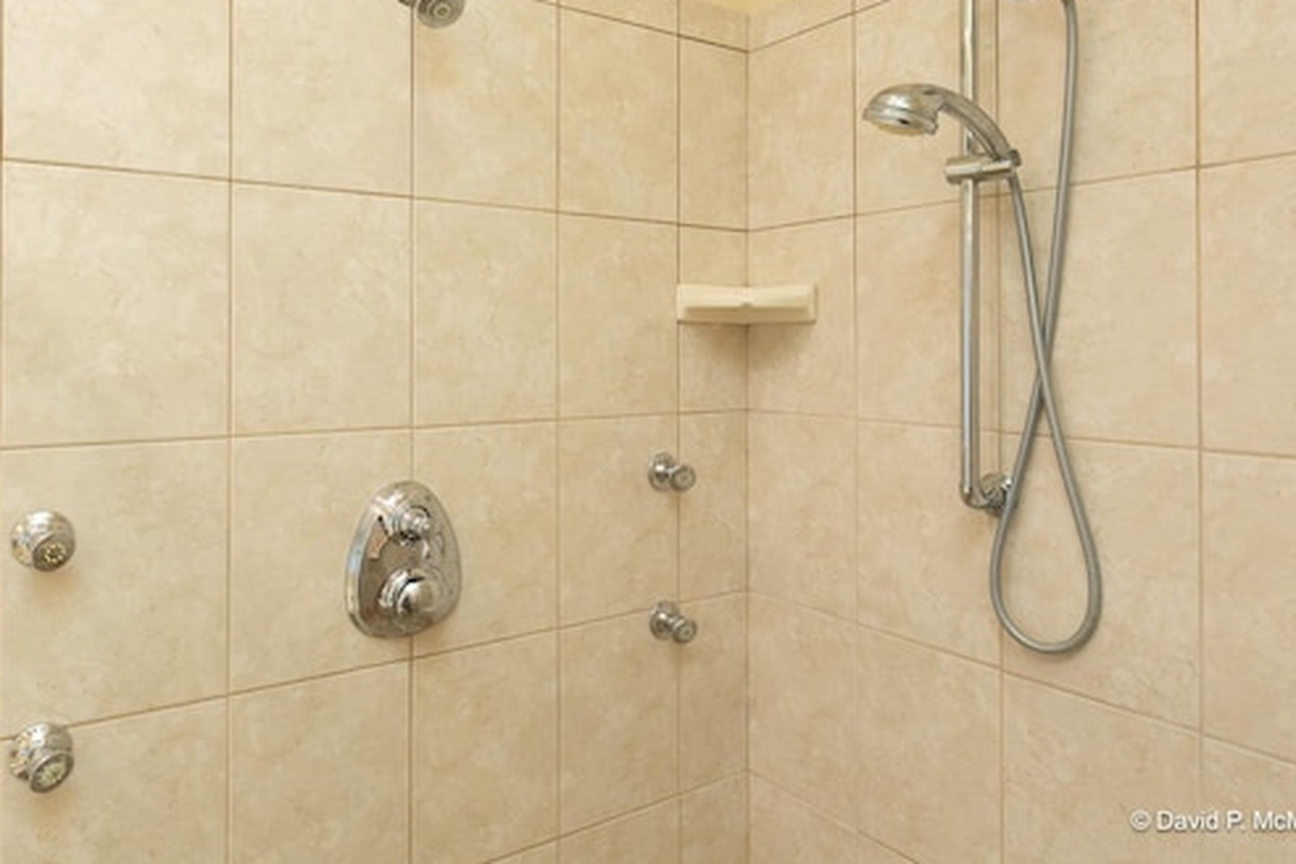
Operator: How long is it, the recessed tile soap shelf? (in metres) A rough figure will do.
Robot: 0.2
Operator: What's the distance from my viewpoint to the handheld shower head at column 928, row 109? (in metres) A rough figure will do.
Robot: 1.2
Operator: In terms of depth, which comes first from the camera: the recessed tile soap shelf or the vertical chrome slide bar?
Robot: vertical chrome slide bar
